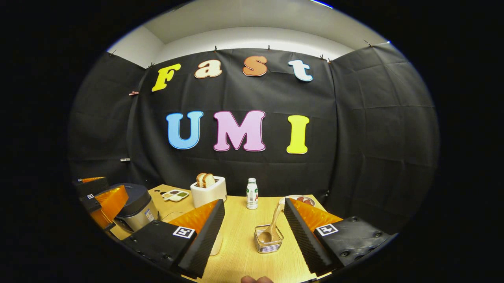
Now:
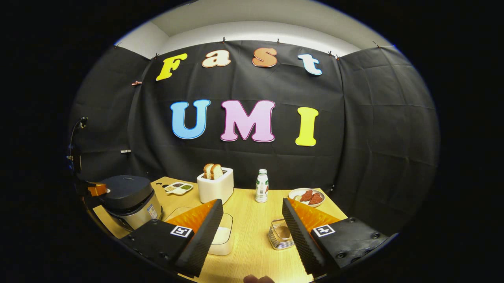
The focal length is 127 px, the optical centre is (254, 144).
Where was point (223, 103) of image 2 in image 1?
[215, 115]
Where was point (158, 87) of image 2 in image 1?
[154, 97]
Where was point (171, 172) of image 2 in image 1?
[168, 180]
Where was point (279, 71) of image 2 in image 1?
[269, 80]
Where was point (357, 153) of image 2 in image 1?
[350, 158]
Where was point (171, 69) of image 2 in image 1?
[166, 80]
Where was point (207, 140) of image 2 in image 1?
[201, 150]
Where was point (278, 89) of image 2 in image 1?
[268, 97]
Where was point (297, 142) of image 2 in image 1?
[288, 150]
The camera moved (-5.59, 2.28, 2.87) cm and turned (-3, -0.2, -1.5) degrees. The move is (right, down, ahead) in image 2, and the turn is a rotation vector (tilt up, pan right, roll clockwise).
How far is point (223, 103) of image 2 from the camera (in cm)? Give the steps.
Same point in image 1: (215, 115)
Lens distortion: too large to triangulate
Estimated depth ≈ 81.9 cm
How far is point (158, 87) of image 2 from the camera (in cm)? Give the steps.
Same point in image 1: (154, 97)
Lens distortion: too large to triangulate
Estimated depth ≈ 73.0 cm
